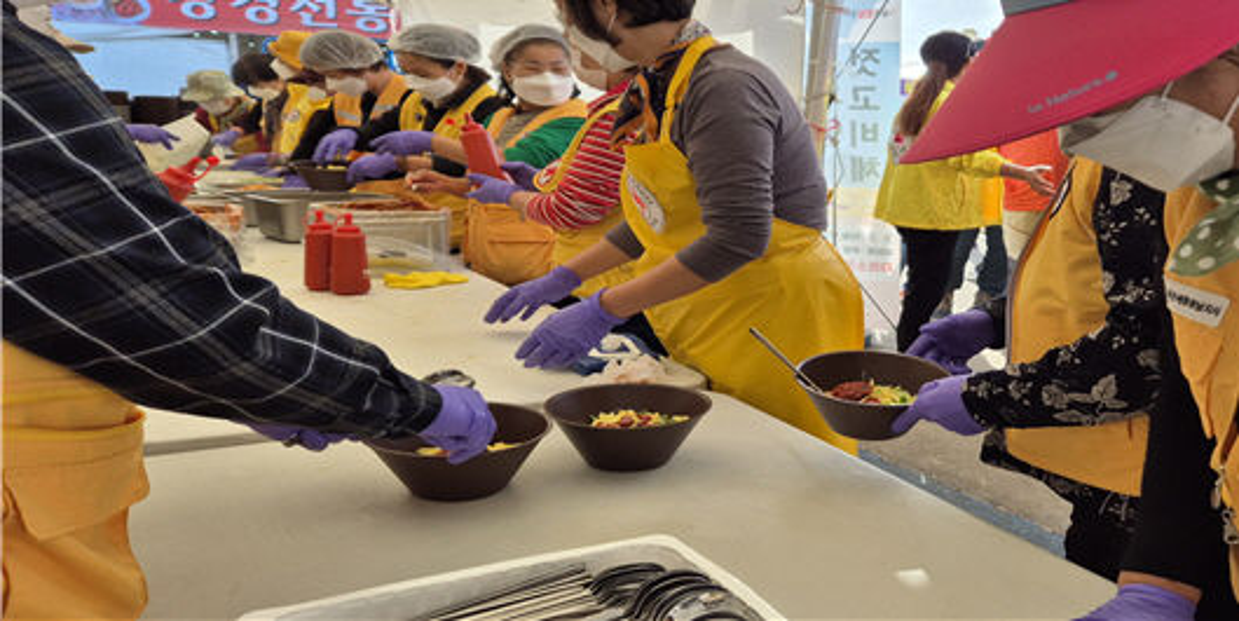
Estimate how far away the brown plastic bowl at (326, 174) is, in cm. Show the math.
Endpoints: (293, 172), (348, 177)
Actual span ≈ 23.9 cm
Span in pixels = sqrt((348 - 293)^2 + (177 - 172)^2) = 55 px
Focal length ≈ 870 px
Depth = focal length * actual span / span in pixels = 870 * 23.9 / 55 = 378.1 cm
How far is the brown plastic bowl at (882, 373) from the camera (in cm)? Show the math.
Endpoints: (802, 374), (948, 374)
Actual span ≈ 24.9 cm
Span in pixels = 948 - 802 = 146 px
Depth = focal length * actual span / span in pixels = 870 * 24.9 / 146 = 148.4 cm
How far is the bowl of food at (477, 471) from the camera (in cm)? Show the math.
Endpoints: (393, 474), (550, 422)
Actual span ≈ 21.2 cm
Span in pixels = sqrt((550 - 393)^2 + (474 - 422)^2) = 165 px
Depth = focal length * actual span / span in pixels = 870 * 21.2 / 165 = 111.8 cm
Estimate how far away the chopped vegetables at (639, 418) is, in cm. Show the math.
Endpoints: (591, 418), (689, 418)
Actual span ≈ 14.8 cm
Span in pixels = 689 - 591 = 98 px
Depth = focal length * actual span / span in pixels = 870 * 14.8 / 98 = 131.4 cm
